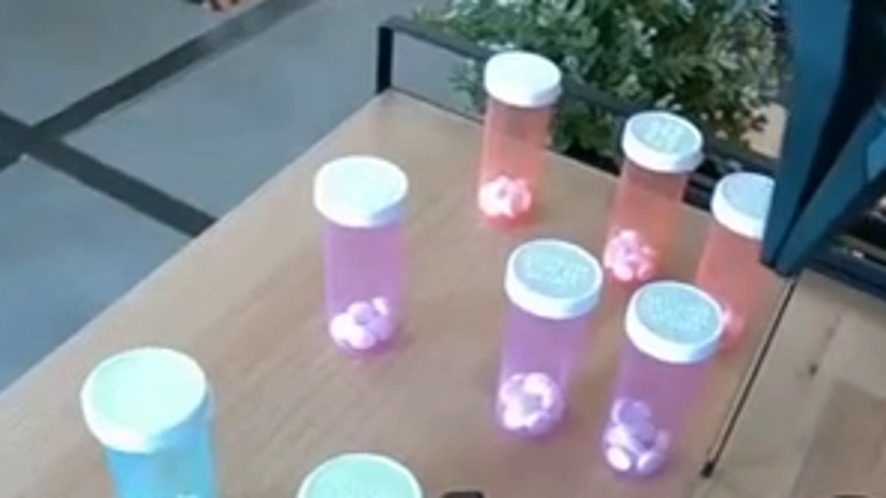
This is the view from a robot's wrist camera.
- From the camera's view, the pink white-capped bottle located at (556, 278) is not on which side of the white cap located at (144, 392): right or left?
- Left.
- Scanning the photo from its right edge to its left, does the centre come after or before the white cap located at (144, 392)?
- Before.
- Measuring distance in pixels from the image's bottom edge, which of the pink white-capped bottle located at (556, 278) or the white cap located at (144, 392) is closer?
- The white cap.
